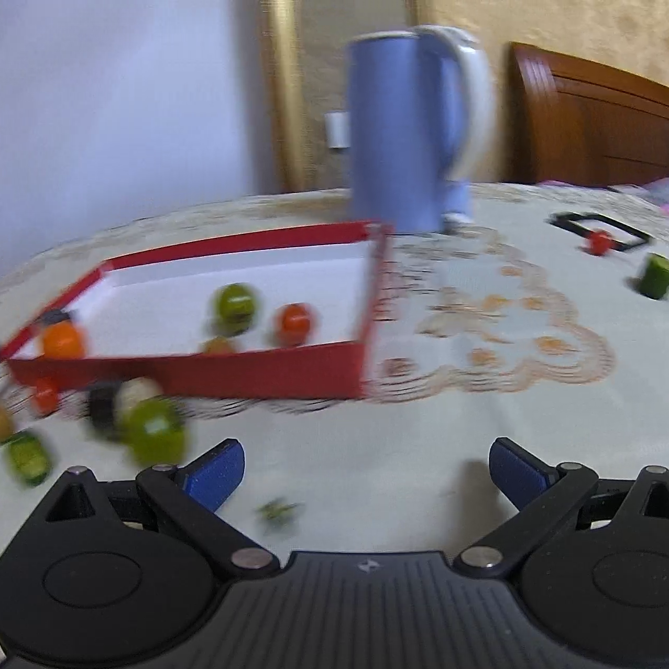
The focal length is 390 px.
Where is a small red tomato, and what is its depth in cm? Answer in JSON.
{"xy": [294, 325], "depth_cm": 23.6}
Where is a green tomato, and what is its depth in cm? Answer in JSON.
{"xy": [155, 429], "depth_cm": 15.9}
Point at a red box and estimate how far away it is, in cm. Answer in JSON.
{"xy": [329, 263], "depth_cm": 34.5}
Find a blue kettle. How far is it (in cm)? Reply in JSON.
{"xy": [419, 86], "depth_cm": 33.3}
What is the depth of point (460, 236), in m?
0.40
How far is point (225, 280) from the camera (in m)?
0.34
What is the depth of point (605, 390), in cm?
18.7
